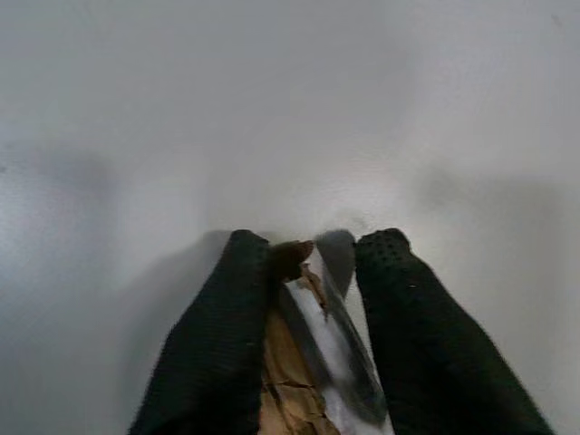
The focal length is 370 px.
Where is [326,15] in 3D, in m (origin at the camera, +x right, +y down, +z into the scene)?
(0.010, -0.056, 0.105)

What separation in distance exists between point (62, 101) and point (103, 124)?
0.011m

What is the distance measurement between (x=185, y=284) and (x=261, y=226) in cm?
2.4

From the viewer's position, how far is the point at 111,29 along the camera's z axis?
0.091m

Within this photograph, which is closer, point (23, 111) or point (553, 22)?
point (23, 111)

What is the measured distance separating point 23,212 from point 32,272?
0.046ft

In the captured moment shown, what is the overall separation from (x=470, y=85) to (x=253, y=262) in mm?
88

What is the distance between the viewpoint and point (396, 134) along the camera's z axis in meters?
0.108

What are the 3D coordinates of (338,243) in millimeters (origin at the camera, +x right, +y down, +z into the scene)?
(13, 8, 102)

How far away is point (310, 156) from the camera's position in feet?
0.335

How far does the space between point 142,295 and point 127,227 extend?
0.66 inches

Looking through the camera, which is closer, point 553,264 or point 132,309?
point 132,309

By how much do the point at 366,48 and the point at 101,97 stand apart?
2.88 inches

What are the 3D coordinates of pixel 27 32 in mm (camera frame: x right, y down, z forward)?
(-63, -43, 87)

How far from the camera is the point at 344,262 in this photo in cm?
10.4

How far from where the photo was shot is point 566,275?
116mm

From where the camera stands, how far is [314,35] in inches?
4.07

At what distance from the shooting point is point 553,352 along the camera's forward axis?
11.3 centimetres

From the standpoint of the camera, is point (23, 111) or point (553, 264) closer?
point (23, 111)

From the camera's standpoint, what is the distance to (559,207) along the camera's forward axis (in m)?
0.117

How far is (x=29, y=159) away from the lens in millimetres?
86
